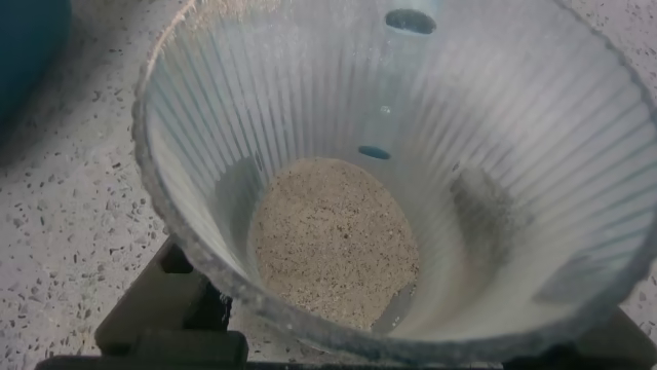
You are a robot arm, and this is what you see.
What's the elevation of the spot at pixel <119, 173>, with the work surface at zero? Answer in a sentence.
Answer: Its height is 0.0 cm.
